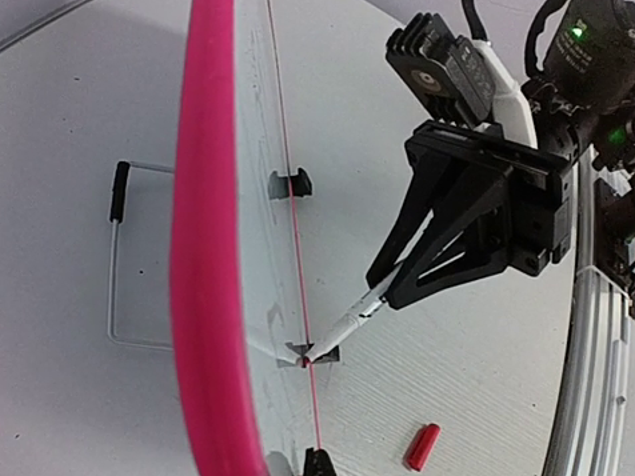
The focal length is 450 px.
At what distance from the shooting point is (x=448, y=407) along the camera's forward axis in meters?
0.37

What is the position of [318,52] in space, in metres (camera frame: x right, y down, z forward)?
(0.003, -0.238, 0.551)

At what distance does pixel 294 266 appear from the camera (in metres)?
0.37

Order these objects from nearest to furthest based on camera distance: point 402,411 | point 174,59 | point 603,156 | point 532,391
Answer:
point 603,156 < point 402,411 < point 532,391 < point 174,59

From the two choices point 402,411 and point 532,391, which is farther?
point 532,391

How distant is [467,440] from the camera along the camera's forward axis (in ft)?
1.18

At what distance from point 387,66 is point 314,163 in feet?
0.79

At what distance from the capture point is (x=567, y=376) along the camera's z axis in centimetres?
44.1

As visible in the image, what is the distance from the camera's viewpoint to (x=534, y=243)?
0.764 ft

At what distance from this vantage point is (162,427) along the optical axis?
28.1 centimetres

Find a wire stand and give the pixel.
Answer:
(114, 258)

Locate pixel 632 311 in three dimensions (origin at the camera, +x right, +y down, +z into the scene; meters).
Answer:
(0.448, 0.103, 0.533)

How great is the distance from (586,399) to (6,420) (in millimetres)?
541

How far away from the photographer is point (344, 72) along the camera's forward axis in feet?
1.80

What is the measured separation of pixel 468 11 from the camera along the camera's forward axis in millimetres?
182

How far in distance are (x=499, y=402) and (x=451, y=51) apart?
0.34 m

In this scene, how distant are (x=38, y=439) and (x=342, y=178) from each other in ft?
1.17

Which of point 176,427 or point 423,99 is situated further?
point 176,427
